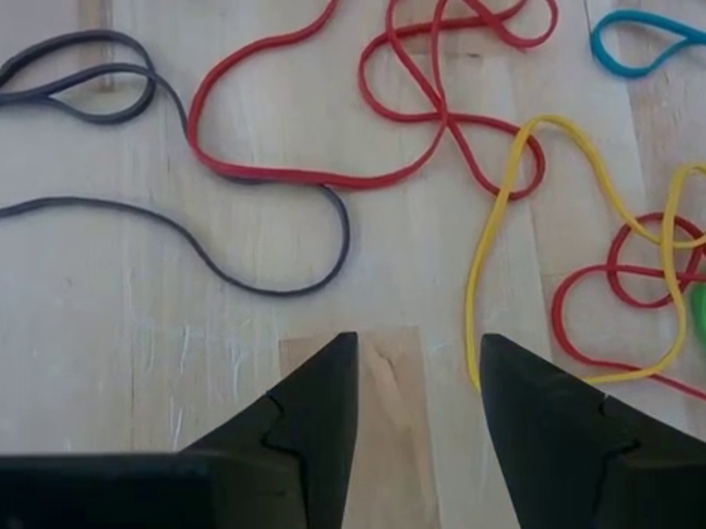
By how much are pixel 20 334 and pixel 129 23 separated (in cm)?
10.0

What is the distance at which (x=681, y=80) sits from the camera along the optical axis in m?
0.178

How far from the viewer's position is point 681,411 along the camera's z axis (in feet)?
0.514

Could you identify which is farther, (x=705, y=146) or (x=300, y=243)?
(x=705, y=146)

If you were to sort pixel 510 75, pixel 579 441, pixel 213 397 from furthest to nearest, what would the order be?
1. pixel 510 75
2. pixel 213 397
3. pixel 579 441

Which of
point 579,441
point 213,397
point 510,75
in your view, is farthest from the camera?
point 510,75

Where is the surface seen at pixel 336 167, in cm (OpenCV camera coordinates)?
(-0.5, -3.1, 15.7)

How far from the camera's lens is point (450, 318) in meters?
0.153

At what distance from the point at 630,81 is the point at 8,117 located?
208mm

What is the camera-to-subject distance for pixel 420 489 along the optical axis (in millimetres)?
144

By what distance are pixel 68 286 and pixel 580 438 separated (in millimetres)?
138

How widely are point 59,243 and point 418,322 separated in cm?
10.8

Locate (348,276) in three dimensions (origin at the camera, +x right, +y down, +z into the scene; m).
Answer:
(-0.001, 0.004, 0.152)

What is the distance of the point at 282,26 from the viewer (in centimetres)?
16.3

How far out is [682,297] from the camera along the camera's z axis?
16.3cm

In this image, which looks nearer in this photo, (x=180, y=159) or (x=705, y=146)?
(x=180, y=159)

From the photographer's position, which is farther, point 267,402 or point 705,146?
point 705,146

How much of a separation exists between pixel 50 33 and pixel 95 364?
0.102m

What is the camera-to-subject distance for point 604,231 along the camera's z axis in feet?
0.539

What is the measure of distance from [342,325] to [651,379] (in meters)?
0.106

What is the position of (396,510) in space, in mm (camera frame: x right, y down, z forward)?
(13, 73, 142)

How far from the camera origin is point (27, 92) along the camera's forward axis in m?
0.147

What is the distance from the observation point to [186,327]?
0.472 feet
